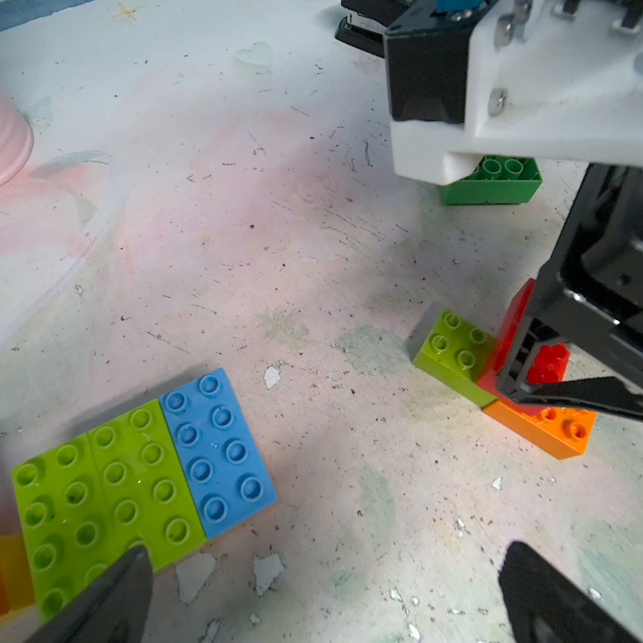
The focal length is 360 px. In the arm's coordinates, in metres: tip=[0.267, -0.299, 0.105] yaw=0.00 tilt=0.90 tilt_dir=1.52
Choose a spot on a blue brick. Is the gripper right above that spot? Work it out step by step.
Blue brick: pixel (222, 465)
Going straight down, the gripper lands at: (315, 535)
Offset right in the image ≈ -0.041 m
Offset up in the image ≈ 0.027 m
Image right, in the arm's axes = (cos(yaw), sin(yaw)) = (cos(0.00), sin(0.00)) = (1.000, 0.000)
Image up, in the arm's axes = (-sin(yaw), cos(yaw)) = (0.000, 1.000)
Move = offset right × image right + offset up × image up = -0.041 × (1.000, 0.000) + 0.027 × (0.000, 1.000) = (-0.041, 0.027) m
Goal = tip + move = (0.267, -0.299) + (-0.041, 0.027) = (0.226, -0.272) m
Distance to move = √((-0.041)² + 0.027²) = 0.049 m
Lined up (within 0.02 m)? 0.049 ≥ 0.02, so no
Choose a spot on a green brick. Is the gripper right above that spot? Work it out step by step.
Green brick: pixel (454, 351)
Going straight down, the gripper lands at: (315, 535)
Offset right in the image ≈ 0.076 m
Offset up in the image ≈ 0.085 m
Image right, in the arm's axes = (cos(yaw), sin(yaw)) = (cos(0.00), sin(0.00)) = (1.000, 0.000)
Image up, in the arm's axes = (-sin(yaw), cos(yaw)) = (0.000, 1.000)
Move = offset right × image right + offset up × image up = 0.076 × (1.000, 0.000) + 0.085 × (0.000, 1.000) = (0.076, 0.085) m
Goal = tip + move = (0.267, -0.299) + (0.076, 0.085) = (0.343, -0.214) m
Distance to move = √(0.076² + 0.085²) = 0.114 m
Lined up (within 0.02 m)? 0.114 ≥ 0.02, so no
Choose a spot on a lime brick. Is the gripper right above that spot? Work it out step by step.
Lime brick: pixel (72, 545)
Going straight down, the gripper lands at: (315, 535)
Offset right in the image ≈ -0.097 m
Offset up in the image ≈ -0.001 m
Image right, in the arm's axes = (cos(yaw), sin(yaw)) = (cos(0.00), sin(0.00)) = (1.000, 0.000)
Image up, in the arm's axes = (-sin(yaw), cos(yaw)) = (0.000, 1.000)
Move = offset right × image right + offset up × image up = -0.097 × (1.000, 0.000) + (-0.001) × (0.000, 1.000) = (-0.097, -0.001) m
Goal = tip + move = (0.267, -0.299) + (-0.097, -0.001) = (0.170, -0.300) m
Distance to move = √((-0.097)² + (-0.001)²) = 0.097 m
Lined up (within 0.02 m)? 0.097 ≥ 0.02, so no
